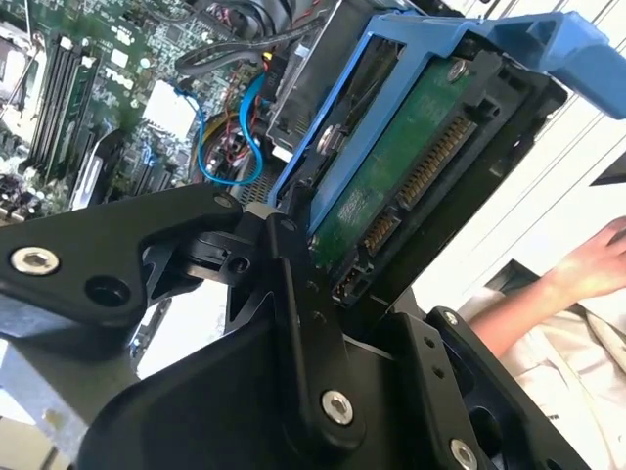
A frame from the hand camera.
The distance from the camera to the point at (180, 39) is 14 in.
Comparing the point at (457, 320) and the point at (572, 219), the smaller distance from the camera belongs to the point at (457, 320).
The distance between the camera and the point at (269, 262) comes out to 4 in.
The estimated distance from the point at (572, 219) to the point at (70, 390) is 27 in.
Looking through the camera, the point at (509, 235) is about 19 in away.
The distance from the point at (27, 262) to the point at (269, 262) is 2 in.
